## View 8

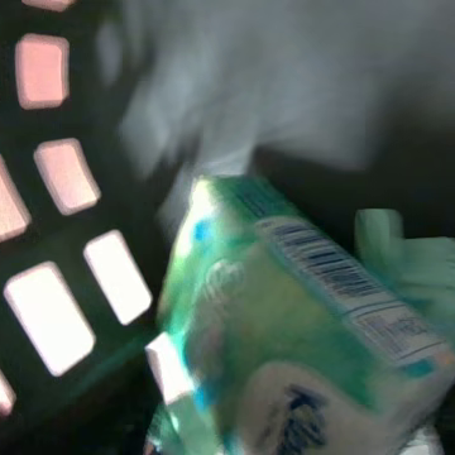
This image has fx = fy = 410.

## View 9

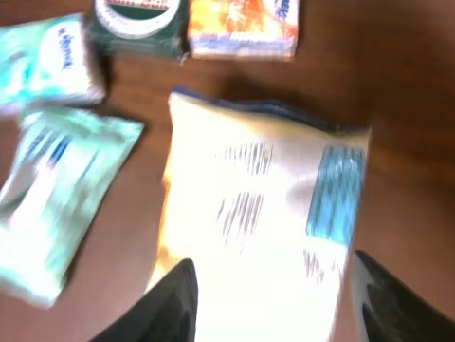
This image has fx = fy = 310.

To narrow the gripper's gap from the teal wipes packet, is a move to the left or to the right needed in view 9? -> Left
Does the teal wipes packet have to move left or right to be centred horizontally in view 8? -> Left
